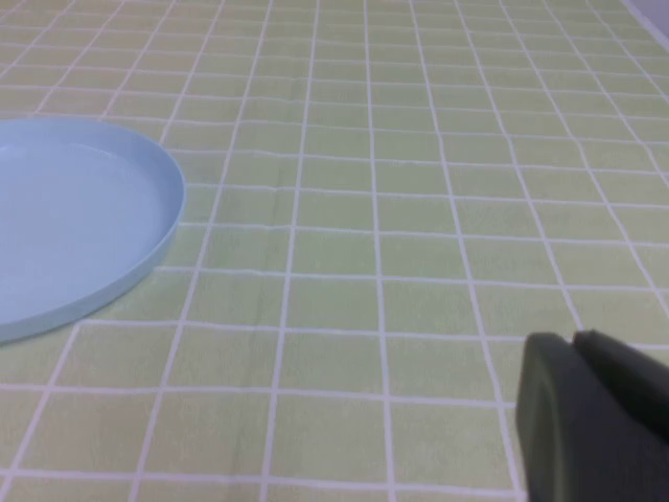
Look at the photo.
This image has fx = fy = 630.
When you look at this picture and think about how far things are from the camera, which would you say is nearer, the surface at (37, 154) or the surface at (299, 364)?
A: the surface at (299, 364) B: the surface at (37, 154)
A: the surface at (299, 364)

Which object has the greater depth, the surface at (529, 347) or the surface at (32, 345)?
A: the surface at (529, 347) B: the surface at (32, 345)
B: the surface at (32, 345)

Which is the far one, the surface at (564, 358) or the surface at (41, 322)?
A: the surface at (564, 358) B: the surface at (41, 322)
B: the surface at (41, 322)

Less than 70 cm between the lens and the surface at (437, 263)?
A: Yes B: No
A: Yes

